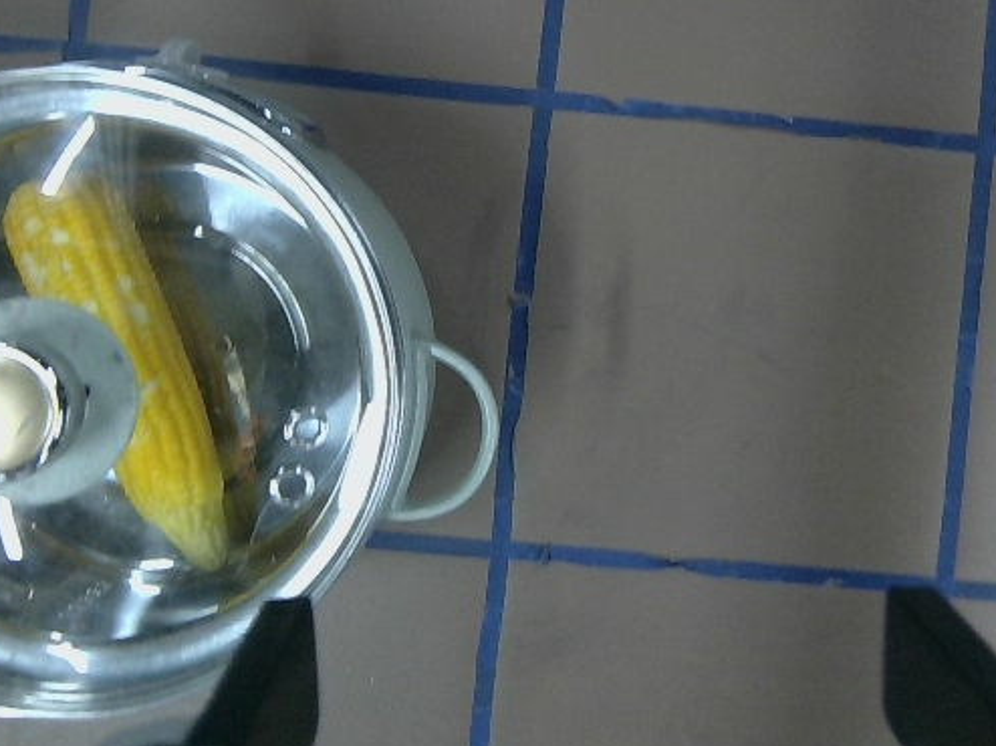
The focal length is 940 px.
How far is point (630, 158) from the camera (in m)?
0.487
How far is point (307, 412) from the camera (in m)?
0.417
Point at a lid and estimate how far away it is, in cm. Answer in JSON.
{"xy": [128, 242], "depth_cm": 39.7}
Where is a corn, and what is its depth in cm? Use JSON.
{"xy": [73, 242], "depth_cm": 38.2}
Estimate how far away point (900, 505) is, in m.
0.492
